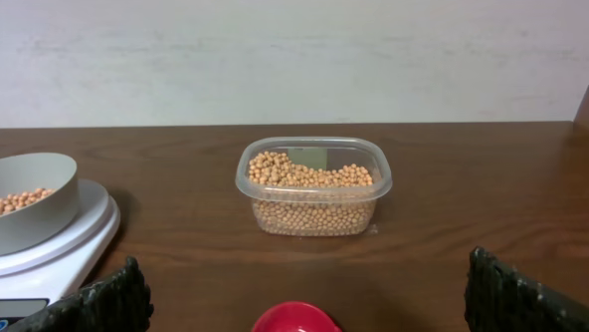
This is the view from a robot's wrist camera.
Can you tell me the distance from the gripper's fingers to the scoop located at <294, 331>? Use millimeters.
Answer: 161 millimeters
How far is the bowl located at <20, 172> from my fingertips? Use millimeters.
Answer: 380 millimeters
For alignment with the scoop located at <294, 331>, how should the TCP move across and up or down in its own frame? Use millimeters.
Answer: 4 millimeters left, then 130 millimeters down
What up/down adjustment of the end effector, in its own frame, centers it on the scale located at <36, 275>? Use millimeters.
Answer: 124 millimeters down
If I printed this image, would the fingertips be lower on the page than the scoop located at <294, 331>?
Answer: no
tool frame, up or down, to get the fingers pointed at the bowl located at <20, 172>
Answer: down
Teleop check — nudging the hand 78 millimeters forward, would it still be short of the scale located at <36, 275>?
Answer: yes
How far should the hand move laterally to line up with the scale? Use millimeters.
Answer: 230 millimeters left
